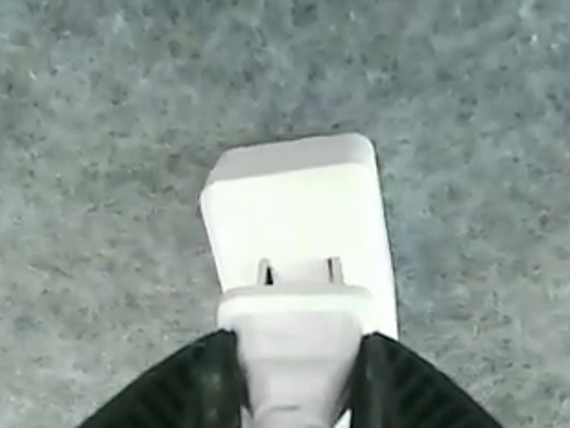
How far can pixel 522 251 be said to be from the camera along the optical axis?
152 millimetres

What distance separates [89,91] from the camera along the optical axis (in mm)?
155

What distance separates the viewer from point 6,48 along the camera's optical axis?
15.5 centimetres

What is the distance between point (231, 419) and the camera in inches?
4.80

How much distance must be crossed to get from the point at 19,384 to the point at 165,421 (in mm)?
92

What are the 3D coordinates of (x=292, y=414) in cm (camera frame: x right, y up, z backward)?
(0.1, -3.0, -12.5)

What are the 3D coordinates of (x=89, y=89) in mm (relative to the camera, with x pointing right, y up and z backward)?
(-35, 23, -155)

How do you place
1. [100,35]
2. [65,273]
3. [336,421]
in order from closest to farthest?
[336,421] → [100,35] → [65,273]

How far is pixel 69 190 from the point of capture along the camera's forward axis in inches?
6.50

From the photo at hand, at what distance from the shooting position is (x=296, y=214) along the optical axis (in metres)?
0.14

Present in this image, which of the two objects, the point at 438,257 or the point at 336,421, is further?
the point at 438,257

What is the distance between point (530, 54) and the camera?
0.14m

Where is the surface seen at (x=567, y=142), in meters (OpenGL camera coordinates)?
(0.049, 0.012, -0.141)

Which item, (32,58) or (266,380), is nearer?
(266,380)

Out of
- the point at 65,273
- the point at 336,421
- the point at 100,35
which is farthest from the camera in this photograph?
the point at 65,273

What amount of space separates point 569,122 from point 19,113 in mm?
100

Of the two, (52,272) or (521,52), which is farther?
(52,272)

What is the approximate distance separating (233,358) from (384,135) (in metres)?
0.05

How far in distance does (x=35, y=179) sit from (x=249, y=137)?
44 mm

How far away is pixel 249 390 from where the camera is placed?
12.9 cm

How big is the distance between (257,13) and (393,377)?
0.214 feet

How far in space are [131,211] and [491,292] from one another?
7.1cm

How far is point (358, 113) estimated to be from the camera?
14.7 cm
